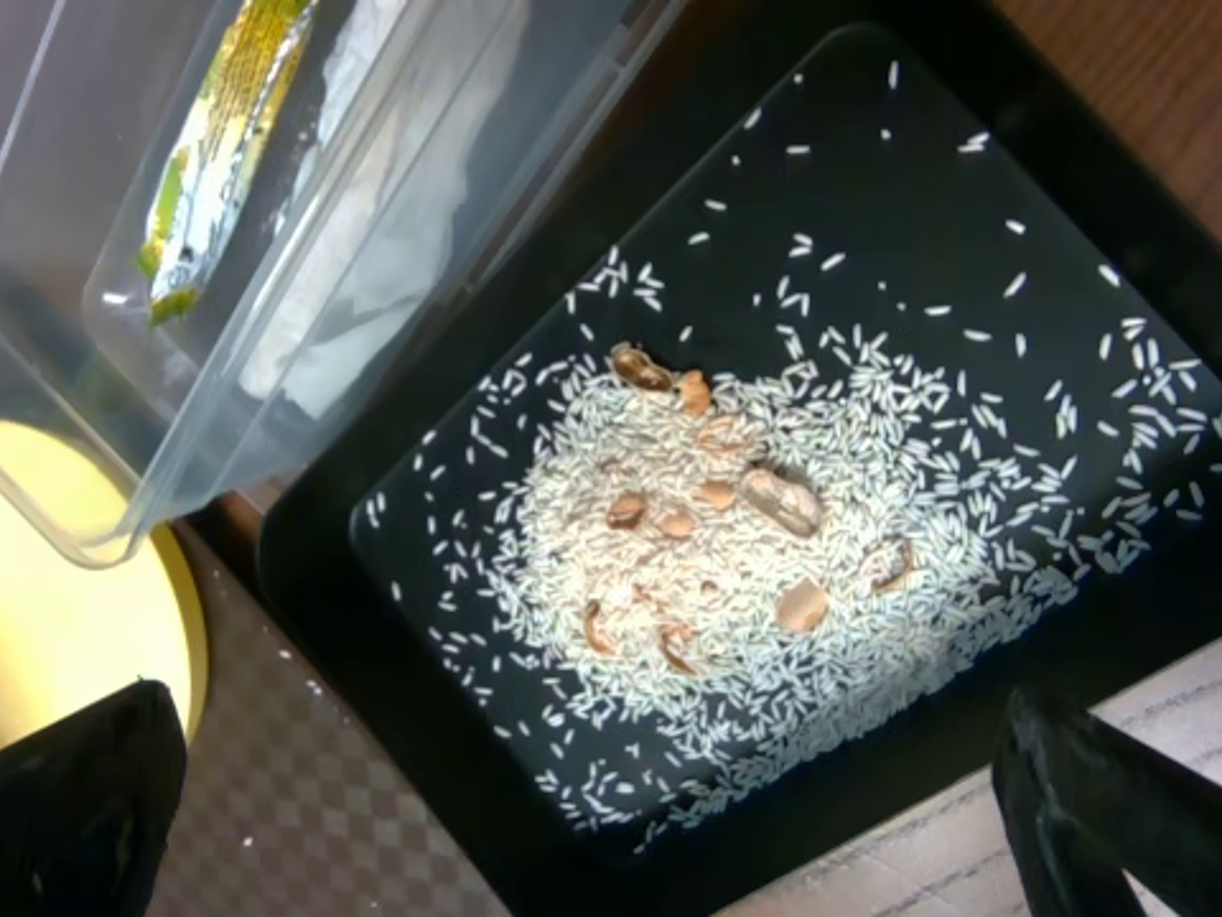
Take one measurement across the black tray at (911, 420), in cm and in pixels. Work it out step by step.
Real span ≈ 28.1 cm
Endpoints: (466, 848), (1155, 187)
Span in pixels = √((1155 − 466)² + (848 − 187)²) = 955 px
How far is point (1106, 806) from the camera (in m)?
0.076
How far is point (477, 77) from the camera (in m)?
0.251
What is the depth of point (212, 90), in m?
0.271
